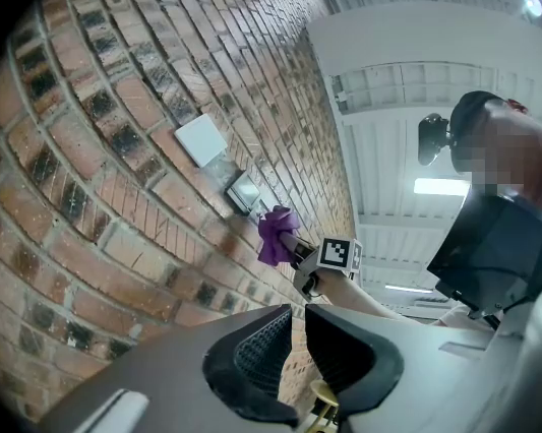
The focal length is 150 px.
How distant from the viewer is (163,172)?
9.98 inches

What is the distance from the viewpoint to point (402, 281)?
8.573 feet

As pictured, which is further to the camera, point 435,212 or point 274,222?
point 435,212

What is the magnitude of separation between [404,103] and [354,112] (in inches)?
18.61

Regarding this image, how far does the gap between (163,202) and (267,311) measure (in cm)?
27.0

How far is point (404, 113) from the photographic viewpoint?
2.784ft

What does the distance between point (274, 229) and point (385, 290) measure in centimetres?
412.9

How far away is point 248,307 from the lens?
1.372 ft

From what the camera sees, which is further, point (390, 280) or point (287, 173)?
point (390, 280)

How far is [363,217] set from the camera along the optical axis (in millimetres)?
2067

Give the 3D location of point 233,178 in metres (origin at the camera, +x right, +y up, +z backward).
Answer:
(-0.094, 0.094, -0.376)

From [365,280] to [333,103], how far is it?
156.44 inches

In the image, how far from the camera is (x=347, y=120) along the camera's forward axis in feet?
3.785

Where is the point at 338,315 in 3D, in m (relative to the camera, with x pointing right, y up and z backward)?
(0.038, -0.059, -0.075)

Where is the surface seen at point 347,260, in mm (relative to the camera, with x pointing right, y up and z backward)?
(140, -83, -256)

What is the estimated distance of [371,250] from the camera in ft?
8.334

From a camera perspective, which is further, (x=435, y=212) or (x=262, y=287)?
(x=435, y=212)

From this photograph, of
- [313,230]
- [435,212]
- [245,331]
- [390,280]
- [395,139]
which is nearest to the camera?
[245,331]

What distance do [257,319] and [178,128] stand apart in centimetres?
34.4

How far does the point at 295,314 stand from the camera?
0.638m

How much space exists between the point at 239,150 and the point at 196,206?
182mm

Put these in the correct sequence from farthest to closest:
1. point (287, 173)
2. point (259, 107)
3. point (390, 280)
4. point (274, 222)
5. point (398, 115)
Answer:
point (390, 280), point (398, 115), point (287, 173), point (259, 107), point (274, 222)

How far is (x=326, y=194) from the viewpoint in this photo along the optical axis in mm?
891
